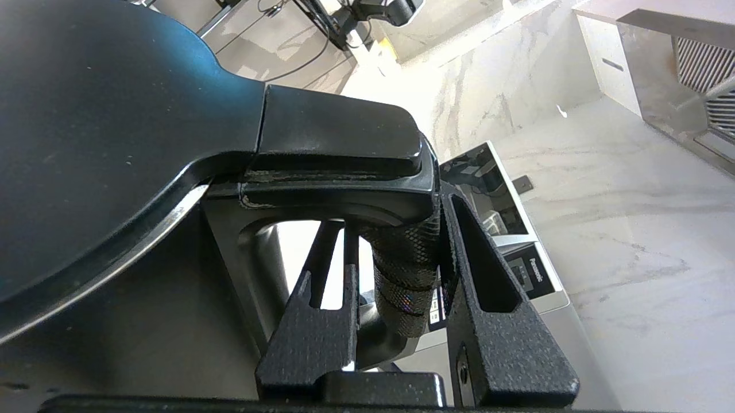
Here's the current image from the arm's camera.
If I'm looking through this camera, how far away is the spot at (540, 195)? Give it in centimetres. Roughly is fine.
116 centimetres.
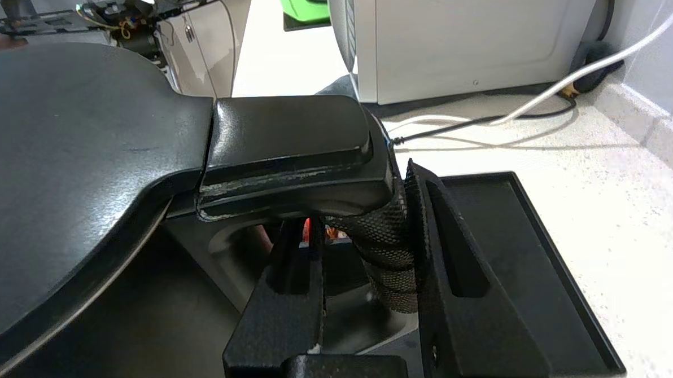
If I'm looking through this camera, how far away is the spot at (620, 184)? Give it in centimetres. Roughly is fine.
45 centimetres.
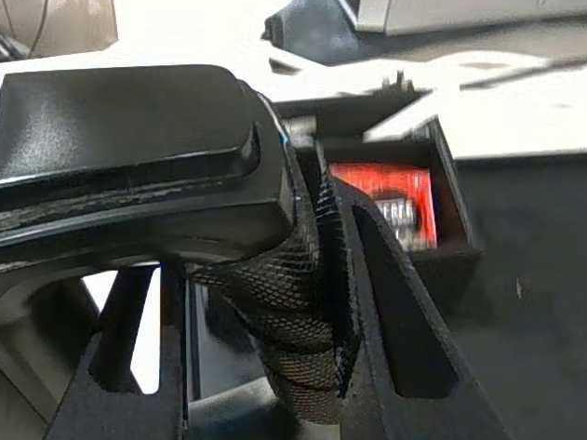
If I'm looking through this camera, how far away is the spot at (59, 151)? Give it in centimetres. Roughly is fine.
7 centimetres.
